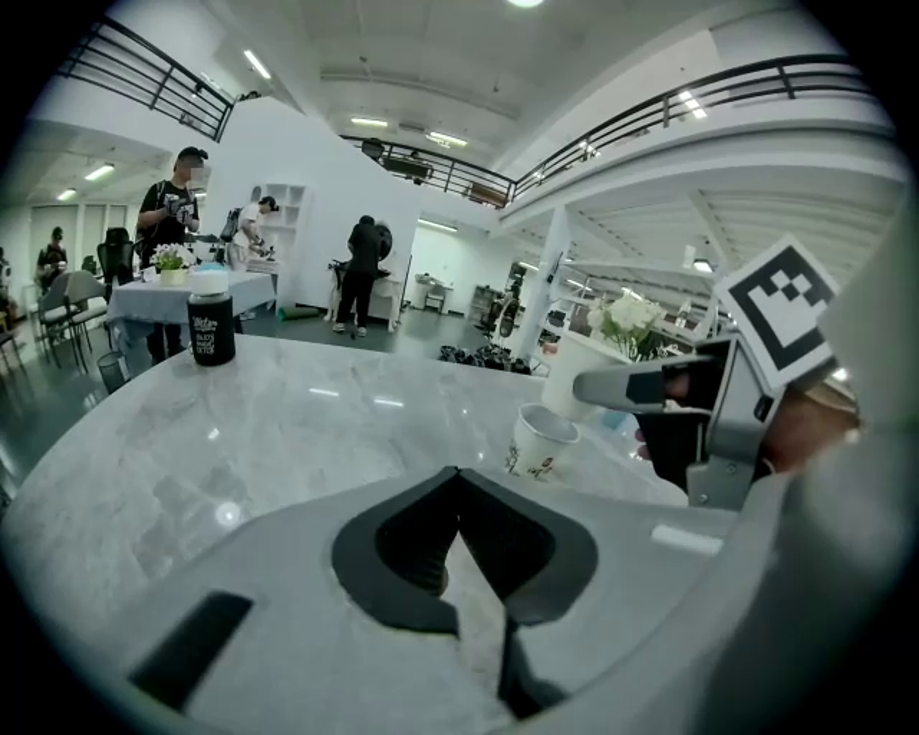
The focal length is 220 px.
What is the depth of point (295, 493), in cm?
15.6
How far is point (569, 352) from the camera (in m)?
0.17
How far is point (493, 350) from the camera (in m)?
3.02
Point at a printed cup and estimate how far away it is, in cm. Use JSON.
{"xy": [543, 444], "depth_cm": 21.0}
